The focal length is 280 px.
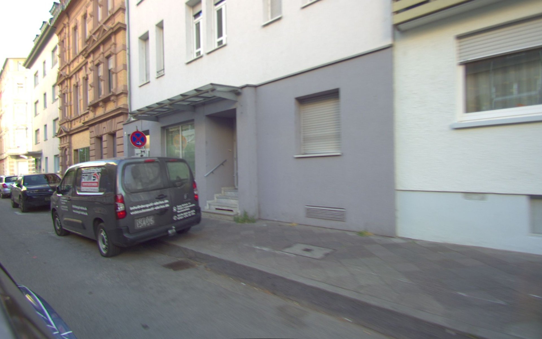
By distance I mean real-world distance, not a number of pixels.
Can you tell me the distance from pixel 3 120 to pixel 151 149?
51489mm

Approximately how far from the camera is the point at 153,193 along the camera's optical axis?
512 centimetres

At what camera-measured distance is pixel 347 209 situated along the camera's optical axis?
574cm

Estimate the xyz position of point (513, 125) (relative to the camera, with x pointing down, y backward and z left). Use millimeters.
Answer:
(-615, -4159, -3649)

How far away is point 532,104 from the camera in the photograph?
14.2 feet

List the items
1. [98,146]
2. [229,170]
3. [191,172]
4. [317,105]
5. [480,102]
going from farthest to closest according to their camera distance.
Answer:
[98,146] → [229,170] → [317,105] → [191,172] → [480,102]

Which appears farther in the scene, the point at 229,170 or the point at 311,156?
the point at 229,170

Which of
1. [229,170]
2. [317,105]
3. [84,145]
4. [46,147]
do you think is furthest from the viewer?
[46,147]

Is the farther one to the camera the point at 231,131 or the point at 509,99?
the point at 231,131

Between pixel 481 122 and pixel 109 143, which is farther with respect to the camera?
pixel 109 143

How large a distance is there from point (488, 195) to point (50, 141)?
95.5ft

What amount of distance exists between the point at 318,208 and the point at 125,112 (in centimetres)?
1036

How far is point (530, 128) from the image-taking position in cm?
403

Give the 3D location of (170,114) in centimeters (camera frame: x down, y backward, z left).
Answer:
(-178, -956, 327)

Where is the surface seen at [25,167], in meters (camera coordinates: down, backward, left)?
(-0.15, -38.74, 33.20)

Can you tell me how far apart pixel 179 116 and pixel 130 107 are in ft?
15.2

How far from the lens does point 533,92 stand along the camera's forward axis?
173 inches

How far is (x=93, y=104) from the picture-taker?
50.0 feet

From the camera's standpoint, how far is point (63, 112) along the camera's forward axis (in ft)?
67.3

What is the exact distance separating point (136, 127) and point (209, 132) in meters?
4.69

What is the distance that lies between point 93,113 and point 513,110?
17231 mm

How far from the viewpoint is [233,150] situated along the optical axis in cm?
899

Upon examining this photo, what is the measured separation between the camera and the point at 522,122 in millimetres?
4065
